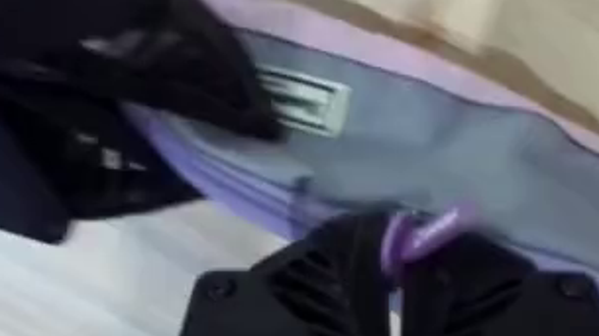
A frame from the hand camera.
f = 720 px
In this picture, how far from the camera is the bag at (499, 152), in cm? Approx. 24.3 cm
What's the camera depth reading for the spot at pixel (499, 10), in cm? Approx. 28.8 cm
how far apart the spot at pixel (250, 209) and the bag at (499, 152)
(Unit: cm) Approx. 8.7 cm
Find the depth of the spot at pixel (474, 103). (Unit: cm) Approx. 25.5 cm
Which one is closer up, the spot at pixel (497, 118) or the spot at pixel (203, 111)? The spot at pixel (203, 111)
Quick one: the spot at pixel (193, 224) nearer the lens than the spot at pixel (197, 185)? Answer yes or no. No
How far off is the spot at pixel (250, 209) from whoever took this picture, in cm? Approx. 22.8 cm
